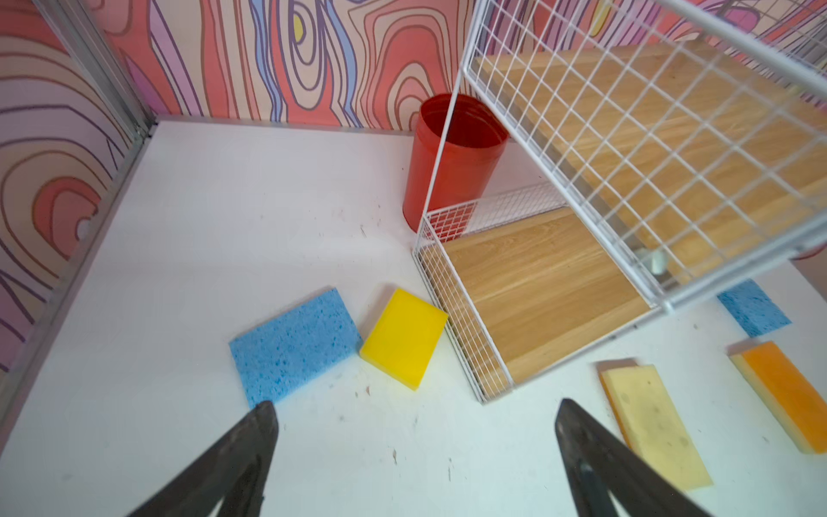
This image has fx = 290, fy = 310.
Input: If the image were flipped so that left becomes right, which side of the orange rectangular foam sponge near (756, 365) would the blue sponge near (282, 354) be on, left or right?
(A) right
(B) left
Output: A
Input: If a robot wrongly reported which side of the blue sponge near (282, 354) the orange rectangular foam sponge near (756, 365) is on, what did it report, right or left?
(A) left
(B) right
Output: A
